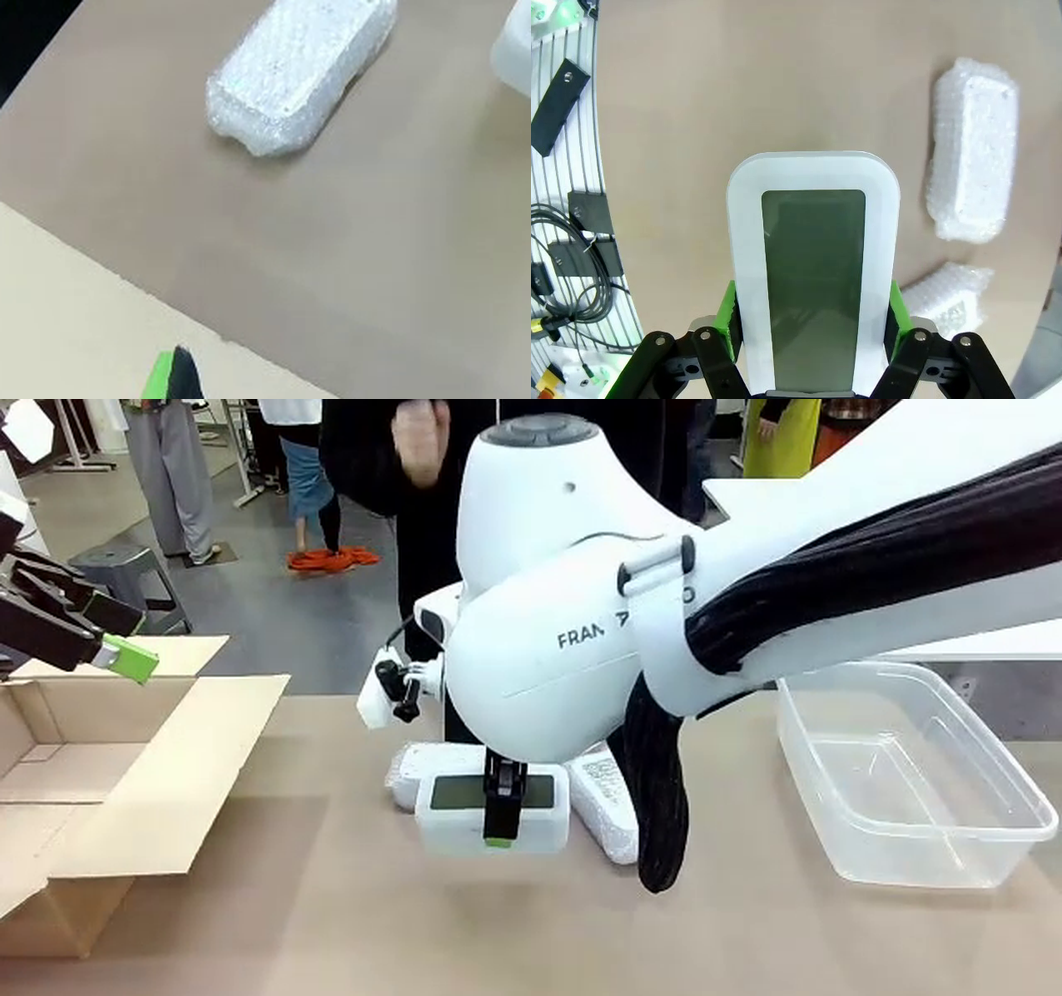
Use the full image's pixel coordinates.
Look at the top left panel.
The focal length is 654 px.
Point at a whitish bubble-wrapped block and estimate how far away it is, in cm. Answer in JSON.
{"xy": [304, 56], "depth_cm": 48.0}
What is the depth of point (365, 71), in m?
0.531
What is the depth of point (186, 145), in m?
0.513
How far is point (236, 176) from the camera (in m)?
0.501
